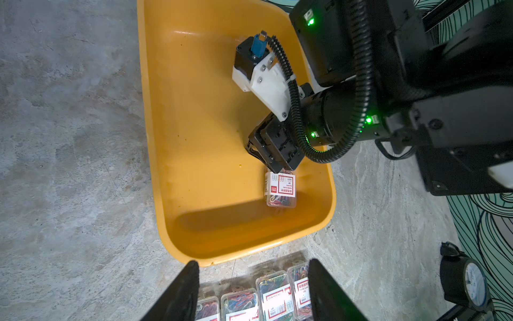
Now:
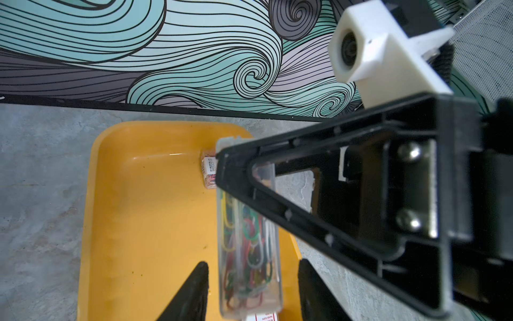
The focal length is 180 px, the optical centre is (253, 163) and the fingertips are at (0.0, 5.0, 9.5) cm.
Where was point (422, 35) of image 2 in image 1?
out of view
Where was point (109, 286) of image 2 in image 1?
[162, 139]
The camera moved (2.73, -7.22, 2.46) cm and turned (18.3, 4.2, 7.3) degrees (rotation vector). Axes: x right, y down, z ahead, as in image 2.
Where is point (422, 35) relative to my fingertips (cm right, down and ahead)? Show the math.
Match in image 1: out of view, so can't triangulate
Depth by eye ≈ 9.0 cm
Right of the camera ≈ 8.5 cm
Down from the camera ≈ -6.0 cm
From the fingertips = (right, down, depth) - fingertips = (8.5, -6.0, 9.0) - (0.0, 5.0, 9.5) = (8.5, -11.0, -0.5) cm
Between the fingers? no
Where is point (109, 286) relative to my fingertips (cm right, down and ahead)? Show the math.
Match in image 1: (162, 139)
Lens distortion: small, but non-square pixels can throw off triangulation
Depth by eye ≈ 21.9 cm
Right of the camera ≈ -17.5 cm
Down from the camera ≈ 13.9 cm
From the fingertips = (right, down, depth) - fingertips = (-17.5, 13.9, 21.9) - (0.0, 5.0, 9.5) = (-17.5, 8.9, 12.4) cm
Between the fingers? no
